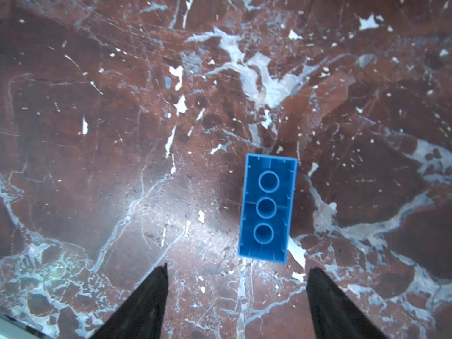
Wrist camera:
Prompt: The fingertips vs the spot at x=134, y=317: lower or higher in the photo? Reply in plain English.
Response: The fingertips are higher in the photo.

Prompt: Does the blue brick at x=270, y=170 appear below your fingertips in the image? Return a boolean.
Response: False.

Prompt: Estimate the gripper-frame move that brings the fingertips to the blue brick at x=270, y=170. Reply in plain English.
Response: Measured from the fingertips in the gripper frame, the blue brick at x=270, y=170 lies 2.5 cm to the right, 2.5 cm up and 5.1 cm forward.

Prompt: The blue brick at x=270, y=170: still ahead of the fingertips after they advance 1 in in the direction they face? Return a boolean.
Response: True

